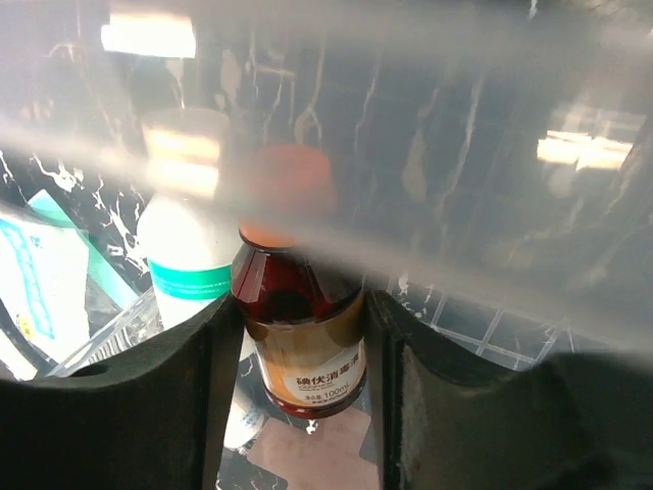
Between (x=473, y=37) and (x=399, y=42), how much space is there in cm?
2.1

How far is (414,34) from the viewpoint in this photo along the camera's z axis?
0.117m

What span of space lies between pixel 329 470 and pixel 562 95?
267 millimetres

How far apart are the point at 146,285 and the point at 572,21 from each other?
229 mm

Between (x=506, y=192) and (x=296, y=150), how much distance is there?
76 millimetres

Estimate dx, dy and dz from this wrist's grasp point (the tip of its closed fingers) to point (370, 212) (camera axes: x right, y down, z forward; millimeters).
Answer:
(25, -31, 6)

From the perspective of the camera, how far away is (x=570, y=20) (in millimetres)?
103

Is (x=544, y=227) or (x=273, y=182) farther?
(x=273, y=182)

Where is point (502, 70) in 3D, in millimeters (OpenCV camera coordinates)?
(50, -51, 115)

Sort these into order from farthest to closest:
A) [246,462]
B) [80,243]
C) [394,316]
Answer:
[246,462] → [80,243] → [394,316]

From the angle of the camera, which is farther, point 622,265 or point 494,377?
point 622,265

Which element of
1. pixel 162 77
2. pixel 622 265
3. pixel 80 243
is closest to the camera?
pixel 622 265

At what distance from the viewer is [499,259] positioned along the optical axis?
0.147 m

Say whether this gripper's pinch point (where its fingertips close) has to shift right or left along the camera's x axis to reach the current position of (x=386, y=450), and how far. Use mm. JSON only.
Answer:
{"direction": "right", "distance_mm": 25}

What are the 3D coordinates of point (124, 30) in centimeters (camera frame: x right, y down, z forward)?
(-7.6, -8.2, 14.9)

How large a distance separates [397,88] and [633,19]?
6.1 cm

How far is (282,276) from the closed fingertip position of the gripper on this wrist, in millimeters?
32

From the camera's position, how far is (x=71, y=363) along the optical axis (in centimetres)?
23.9

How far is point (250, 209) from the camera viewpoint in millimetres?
179

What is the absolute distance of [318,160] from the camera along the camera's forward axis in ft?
0.495

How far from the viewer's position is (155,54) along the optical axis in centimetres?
15.0

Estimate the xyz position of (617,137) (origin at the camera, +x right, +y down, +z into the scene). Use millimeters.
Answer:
(83, -32, 113)

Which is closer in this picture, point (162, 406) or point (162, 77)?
point (162, 406)

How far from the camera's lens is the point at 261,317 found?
12.4 centimetres

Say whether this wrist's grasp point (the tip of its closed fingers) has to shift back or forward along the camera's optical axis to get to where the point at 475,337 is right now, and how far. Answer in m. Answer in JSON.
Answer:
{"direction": "forward", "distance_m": 0.021}

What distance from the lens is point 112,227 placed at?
0.216 metres

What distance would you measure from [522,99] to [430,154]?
1.24 inches
